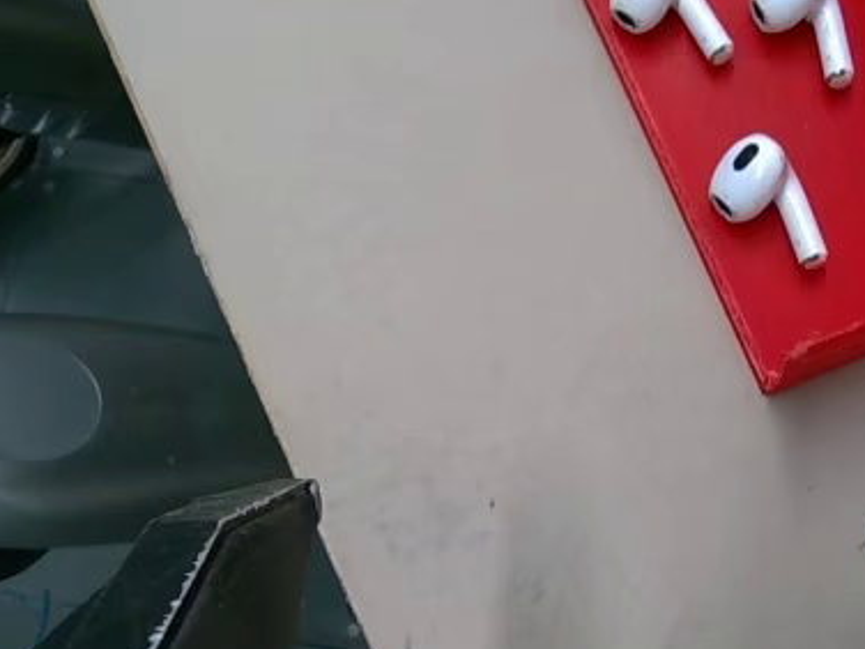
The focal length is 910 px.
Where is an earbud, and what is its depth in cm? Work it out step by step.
Pixel: (758, 178)
Edges: (724, 154), (827, 256)
Apparent size = sqrt((827 - 724)^2 + (256 - 154)^2) = 145 px
True size ≈ 3.0 cm
Depth = focal length * true size / apparent size = 910 * 3.0 / 145 = 18.8 cm
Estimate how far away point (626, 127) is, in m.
0.203
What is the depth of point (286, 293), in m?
0.198
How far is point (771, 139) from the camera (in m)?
0.197
